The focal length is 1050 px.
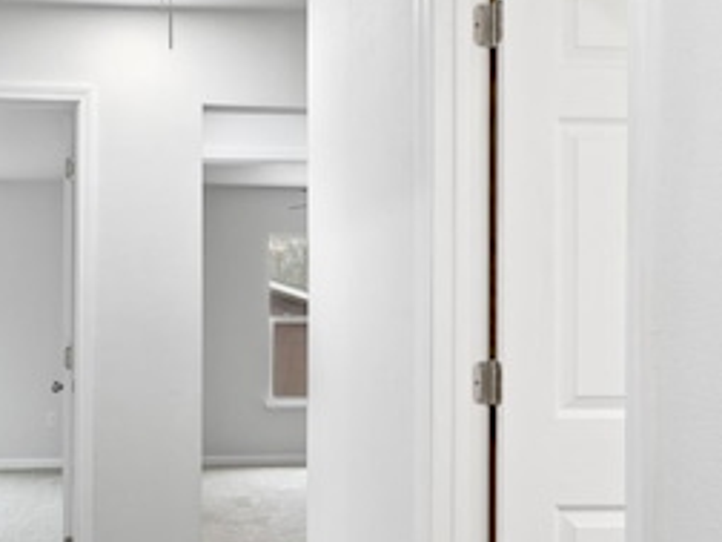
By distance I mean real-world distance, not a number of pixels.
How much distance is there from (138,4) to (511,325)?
99.1 inches

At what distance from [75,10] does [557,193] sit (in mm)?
2517

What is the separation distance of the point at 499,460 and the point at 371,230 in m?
0.77

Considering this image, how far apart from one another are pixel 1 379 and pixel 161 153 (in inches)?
216

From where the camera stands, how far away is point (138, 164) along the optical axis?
4.17 m

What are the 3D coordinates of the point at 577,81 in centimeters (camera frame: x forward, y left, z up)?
(241, -45, 40)

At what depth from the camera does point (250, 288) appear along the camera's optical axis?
30.9ft

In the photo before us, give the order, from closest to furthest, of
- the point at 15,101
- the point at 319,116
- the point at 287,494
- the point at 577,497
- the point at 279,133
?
1. the point at 577,497
2. the point at 319,116
3. the point at 15,101
4. the point at 279,133
5. the point at 287,494

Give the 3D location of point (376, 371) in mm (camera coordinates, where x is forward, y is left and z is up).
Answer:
(2722, -34, -260)

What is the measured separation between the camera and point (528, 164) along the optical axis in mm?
2372

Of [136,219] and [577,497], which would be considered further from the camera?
[136,219]

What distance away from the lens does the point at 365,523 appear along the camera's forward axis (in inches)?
109

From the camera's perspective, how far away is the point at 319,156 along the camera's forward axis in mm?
3444

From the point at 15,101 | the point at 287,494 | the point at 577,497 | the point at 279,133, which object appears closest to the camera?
the point at 577,497

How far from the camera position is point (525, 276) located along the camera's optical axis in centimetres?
235

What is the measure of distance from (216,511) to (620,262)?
524 cm

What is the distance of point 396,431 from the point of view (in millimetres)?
2524

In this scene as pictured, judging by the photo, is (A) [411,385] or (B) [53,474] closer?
(A) [411,385]

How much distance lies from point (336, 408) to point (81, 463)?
1.41 metres

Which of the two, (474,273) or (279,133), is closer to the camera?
(474,273)

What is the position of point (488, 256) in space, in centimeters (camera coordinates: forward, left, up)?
(235, -27, 3)

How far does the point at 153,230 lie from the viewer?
4.18 metres

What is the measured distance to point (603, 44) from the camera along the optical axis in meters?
2.44
